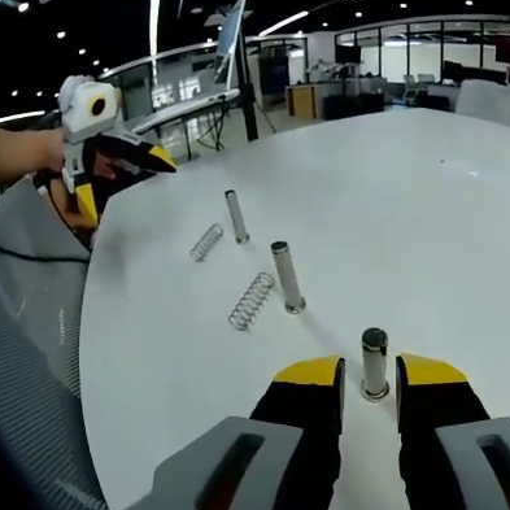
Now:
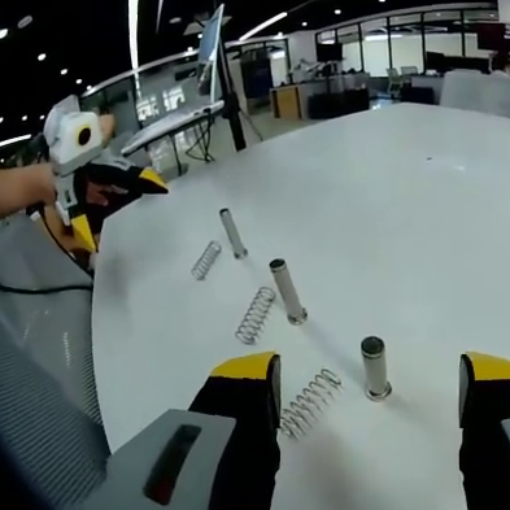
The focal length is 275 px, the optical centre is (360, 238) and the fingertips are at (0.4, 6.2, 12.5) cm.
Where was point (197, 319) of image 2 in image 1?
[192, 300]
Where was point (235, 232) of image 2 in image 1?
[239, 216]
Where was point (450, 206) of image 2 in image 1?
[461, 209]
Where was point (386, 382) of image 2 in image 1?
[384, 381]
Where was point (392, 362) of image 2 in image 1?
[391, 360]
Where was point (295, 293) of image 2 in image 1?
[295, 281]
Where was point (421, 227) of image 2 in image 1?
[429, 227]
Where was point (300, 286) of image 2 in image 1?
[301, 274]
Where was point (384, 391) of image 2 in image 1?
[382, 391]
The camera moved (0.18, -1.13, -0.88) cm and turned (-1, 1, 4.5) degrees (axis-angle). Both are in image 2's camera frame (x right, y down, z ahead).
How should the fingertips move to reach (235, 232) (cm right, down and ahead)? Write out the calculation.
Match in image 1: (239, 216)
Lens distortion: too large to triangulate
Depth by eye ≈ 27.0 cm
Right of the camera ≈ -13.2 cm
Down from the camera ≈ -0.5 cm
Offset = (right, down, depth) − fingertips = (-13.2, -0.5, 27.0) − (0.4, 6.2, 12.5) = (-13.6, -6.7, 14.5) cm
Would the fingertips close on that exact spot? no
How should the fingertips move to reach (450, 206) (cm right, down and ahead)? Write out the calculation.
Match in image 1: (461, 209)
Lens distortion: small
With the camera's turn undone = (461, 209) rotated by (1, -1, -4.5) degrees = (453, 197)
Shift in y = 197 − 206 = -9 px, too small to triangulate
Depth by eye ≈ 33.9 cm
Right of the camera ≈ 11.6 cm
Down from the camera ≈ -4.0 cm
Offset = (right, down, depth) − fingertips = (11.6, -4.0, 33.9) − (0.4, 6.2, 12.5) = (11.2, -10.2, 21.4) cm
Would the fingertips close on that exact spot? no
